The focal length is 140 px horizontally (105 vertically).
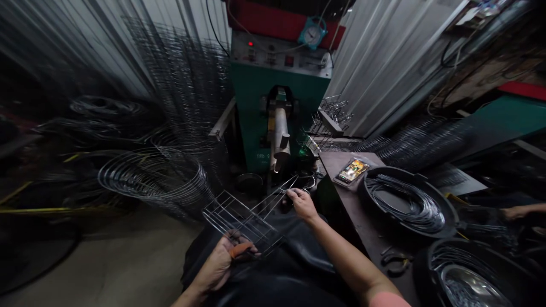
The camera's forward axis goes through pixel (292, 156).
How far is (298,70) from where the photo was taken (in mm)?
470

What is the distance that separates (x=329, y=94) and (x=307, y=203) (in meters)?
1.21

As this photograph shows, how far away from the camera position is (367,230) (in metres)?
0.54

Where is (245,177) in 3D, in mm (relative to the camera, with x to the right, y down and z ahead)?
(-360, 218, 1042)

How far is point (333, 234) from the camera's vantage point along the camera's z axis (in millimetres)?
318

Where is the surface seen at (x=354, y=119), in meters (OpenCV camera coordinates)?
(0.694, -0.535, 1.503)

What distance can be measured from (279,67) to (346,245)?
2.309ft

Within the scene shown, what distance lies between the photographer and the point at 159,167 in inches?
24.30

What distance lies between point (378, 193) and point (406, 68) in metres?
1.24

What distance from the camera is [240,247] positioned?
280 mm

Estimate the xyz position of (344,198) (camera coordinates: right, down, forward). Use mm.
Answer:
(240, 260, 619)

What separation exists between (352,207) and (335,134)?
17.38 inches

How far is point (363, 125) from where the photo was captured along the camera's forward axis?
1.56m

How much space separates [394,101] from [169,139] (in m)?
1.80

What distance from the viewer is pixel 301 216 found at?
0.34 meters

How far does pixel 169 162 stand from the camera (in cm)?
60.6

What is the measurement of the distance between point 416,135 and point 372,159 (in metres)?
0.76

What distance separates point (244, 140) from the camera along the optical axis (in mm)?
770
